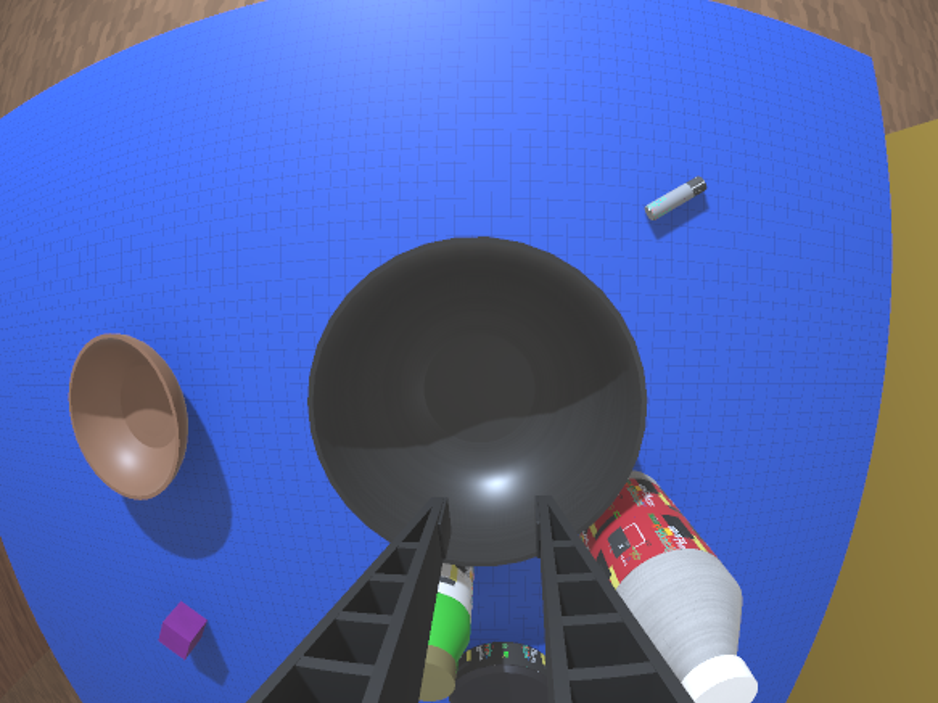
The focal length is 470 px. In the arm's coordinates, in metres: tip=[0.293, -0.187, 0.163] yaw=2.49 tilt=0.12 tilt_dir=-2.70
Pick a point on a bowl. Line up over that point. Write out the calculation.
Bowl: at (477, 394)
Spot straight below the gripper: (492, 397)
Gap right in the picture ≈ -0.009 m
Gap up in the picture ≈ 0.002 m
Picture right, in the arm's axes = (cos(yaw), sin(yaw)) = (cos(2.49), sin(2.49)) = (-0.795, 0.606)
Picture up, in the arm's axes = (-sin(yaw), cos(yaw)) = (-0.606, -0.795)
Move = gap right × picture right + gap up × picture up = -0.009 × (-0.795, 0.606) + 0.002 × (-0.606, -0.795) = (0.006, -0.007) m
Target = tip + move = (0.293, -0.187) + (0.006, -0.007) = (0.299, -0.194) m
Length of the move = √(0.006² + (-0.007)²) = 0.009 m
Lined up already (within 0.02 m)? 0.009 < 0.02, so yes
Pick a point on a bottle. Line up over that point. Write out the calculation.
Bottle: at (676, 594)
Spot straight below the gripper: (492, 397)
Gap right in the picture ≈ 0.075 m
Gap up in the picture ≈ -0.062 m
Picture right, in the arm's axes = (cos(yaw), sin(yaw)) = (cos(2.49), sin(2.49)) = (-0.795, 0.606)
Picture up, in the arm's axes = (-sin(yaw), cos(yaw)) = (-0.606, -0.795)
Move = gap right × picture right + gap up × picture up = 0.075 × (-0.795, 0.606) + (-0.062) × (-0.606, -0.795) = (-0.022, 0.095) m
Target = tip + move = (0.293, -0.187) + (-0.022, 0.095) = (0.271, -0.092) m
Length of the move = √((-0.022)² + 0.095²) = 0.098 m
Lined up already (within 0.02 m)? 0.098 ≥ 0.02, so no
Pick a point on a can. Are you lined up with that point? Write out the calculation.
Can: at (501, 686)
Spot straight below the gripper: (492, 397)
Gap right in the picture ≈ -0.006 m
Gap up in the picture ≈ -0.215 m
Picture right, in the arm's axes = (cos(yaw), sin(yaw)) = (cos(2.49), sin(2.49)) = (-0.795, 0.606)
Picture up, in the arm's axes = (-sin(yaw), cos(yaw)) = (-0.606, -0.795)
Move = gap right × picture right + gap up × picture up = -0.006 × (-0.795, 0.606) + (-0.215) × (-0.606, -0.795) = (0.135, 0.167) m
Target = tip + move = (0.293, -0.187) + (0.135, 0.167) = (0.428, -0.020) m
Length of the move = √(0.135² + 0.167²) = 0.215 m
Lined up (within 0.02 m)? 0.215 ≥ 0.02, so no
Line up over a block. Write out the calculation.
Block: at (182, 629)
Spot straight below the gripper: (492, 397)
Gap right in the picture ≈ -0.280 m
Gap up in the picture ≈ -0.190 m
Picture right, in the arm's axes = (cos(yaw), sin(yaw)) = (cos(2.49), sin(2.49)) = (-0.795, 0.606)
Picture up, in the arm's axes = (-sin(yaw), cos(yaw)) = (-0.606, -0.795)
Move = gap right × picture right + gap up × picture up = -0.280 × (-0.795, 0.606) + (-0.190) × (-0.606, -0.795) = (0.338, -0.019) m
Target = tip + move = (0.293, -0.187) + (0.338, -0.019) = (0.631, -0.206) m
Length of the move = √(0.338² + (-0.019)²) = 0.339 m
Lined up already (within 0.02 m)? 0.339 ≥ 0.02, so no
